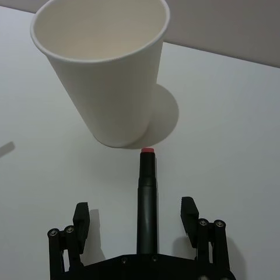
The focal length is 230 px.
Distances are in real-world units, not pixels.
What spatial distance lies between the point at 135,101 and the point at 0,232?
15.3cm

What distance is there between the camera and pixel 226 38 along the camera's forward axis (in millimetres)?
260

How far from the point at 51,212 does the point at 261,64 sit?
26.5 centimetres

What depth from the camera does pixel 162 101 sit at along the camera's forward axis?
0.24m

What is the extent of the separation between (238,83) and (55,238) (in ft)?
0.74

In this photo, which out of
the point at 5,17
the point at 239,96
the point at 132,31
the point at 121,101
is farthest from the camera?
the point at 5,17

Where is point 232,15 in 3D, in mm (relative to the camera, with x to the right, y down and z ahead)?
(94, -127, 237)

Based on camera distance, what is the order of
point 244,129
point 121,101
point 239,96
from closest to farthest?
point 121,101 → point 244,129 → point 239,96

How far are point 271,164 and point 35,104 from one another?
0.24 meters

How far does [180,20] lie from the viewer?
267mm

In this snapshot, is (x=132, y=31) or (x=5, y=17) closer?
(x=132, y=31)

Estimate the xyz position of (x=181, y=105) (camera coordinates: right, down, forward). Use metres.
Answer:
(0.042, -0.036, 0.238)

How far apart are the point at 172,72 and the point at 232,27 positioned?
0.08 metres

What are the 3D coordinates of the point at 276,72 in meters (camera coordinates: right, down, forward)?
(0.147, -0.073, 0.253)

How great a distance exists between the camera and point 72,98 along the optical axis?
159 millimetres

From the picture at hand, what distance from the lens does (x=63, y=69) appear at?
0.12 meters

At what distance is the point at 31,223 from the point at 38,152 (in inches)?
2.63

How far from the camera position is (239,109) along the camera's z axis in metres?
0.23

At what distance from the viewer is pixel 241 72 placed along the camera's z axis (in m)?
0.26

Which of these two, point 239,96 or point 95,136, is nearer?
point 95,136

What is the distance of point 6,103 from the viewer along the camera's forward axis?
0.832 ft

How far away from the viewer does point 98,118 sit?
0.552 ft

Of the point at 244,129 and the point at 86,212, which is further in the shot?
the point at 244,129
